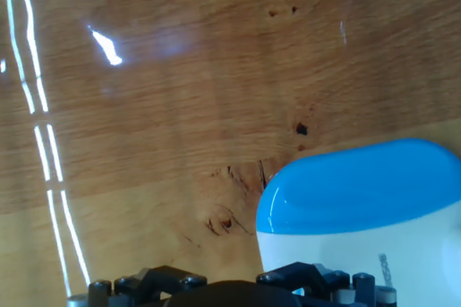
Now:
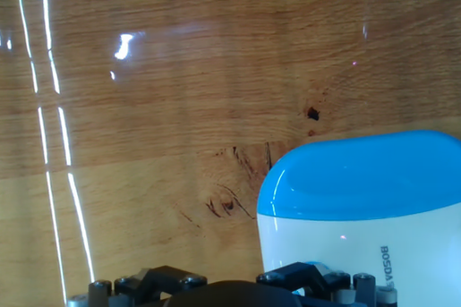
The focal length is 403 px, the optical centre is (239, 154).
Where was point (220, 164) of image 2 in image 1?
[216, 184]
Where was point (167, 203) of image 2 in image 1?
[168, 225]
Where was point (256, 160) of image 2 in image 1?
[250, 178]
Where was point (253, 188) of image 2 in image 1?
[250, 205]
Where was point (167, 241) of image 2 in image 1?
[171, 262]
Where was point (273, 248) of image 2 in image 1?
[274, 262]
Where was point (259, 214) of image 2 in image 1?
[258, 230]
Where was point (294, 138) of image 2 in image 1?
[286, 153]
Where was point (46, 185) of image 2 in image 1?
[48, 216]
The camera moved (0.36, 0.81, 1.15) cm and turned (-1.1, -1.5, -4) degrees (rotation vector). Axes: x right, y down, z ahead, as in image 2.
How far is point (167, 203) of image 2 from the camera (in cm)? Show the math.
In image 1: (168, 225)
Lens distortion: small
Corrected for the turn = (168, 225) rotated by (1.1, 1.5, 4) degrees = (175, 212)
Shift in y = 212 - 203 = 9 px, too small to triangulate
Depth by eye ≈ 28.9 cm
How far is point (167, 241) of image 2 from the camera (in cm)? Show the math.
In image 1: (171, 262)
Lens distortion: small
Corrected for the turn = (171, 262) rotated by (1.1, 1.5, 4) degrees = (175, 249)
Shift in x = 175 - 167 = 8 px, too small to triangulate
Depth by eye ≈ 28.8 cm
